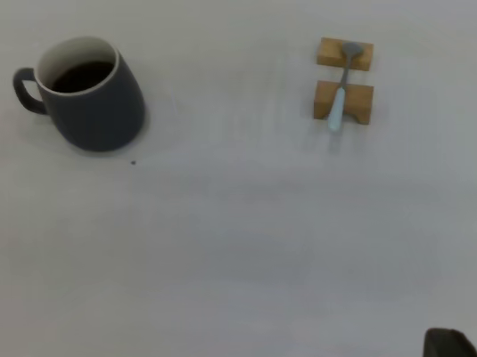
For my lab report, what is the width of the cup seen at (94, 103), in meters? 0.090 m
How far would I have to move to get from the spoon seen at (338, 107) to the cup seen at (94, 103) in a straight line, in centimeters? 23.9 cm
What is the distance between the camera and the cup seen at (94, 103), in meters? 0.513 m
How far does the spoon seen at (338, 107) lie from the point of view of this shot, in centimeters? 56.0 cm
